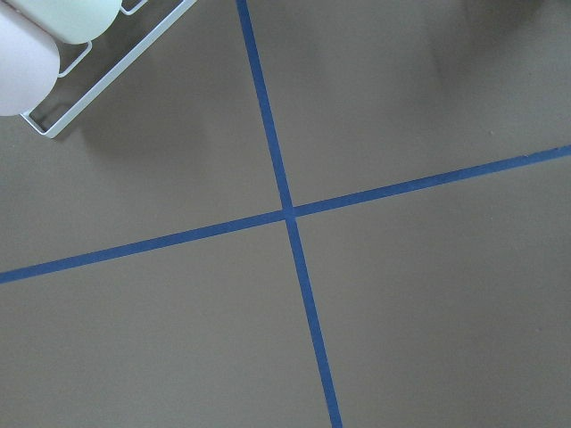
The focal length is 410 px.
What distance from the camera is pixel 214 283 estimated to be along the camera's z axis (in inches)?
15.37

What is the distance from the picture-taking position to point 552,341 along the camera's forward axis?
0.39 metres

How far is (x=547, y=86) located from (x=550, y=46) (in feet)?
0.13

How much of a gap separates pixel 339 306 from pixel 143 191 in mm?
215

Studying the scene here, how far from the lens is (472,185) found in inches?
15.58

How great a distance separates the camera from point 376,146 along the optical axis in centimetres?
39.6

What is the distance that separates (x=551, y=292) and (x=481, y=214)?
99mm

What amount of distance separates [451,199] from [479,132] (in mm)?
70

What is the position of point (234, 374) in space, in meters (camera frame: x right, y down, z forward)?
(-0.048, 0.147, 0.388)

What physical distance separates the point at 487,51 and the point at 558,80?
0.246ft

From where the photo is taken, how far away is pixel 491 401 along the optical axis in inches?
15.31

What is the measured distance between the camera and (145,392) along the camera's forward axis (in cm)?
38.6

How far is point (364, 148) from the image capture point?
39.6cm

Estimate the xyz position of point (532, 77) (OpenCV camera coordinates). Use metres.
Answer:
(0.238, -0.135, 0.400)

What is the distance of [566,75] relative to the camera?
400 mm

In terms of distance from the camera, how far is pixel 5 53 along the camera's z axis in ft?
0.92

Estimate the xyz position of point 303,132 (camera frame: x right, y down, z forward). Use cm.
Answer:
(1.7, -8.0, 39.6)

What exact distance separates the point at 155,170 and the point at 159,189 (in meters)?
0.02
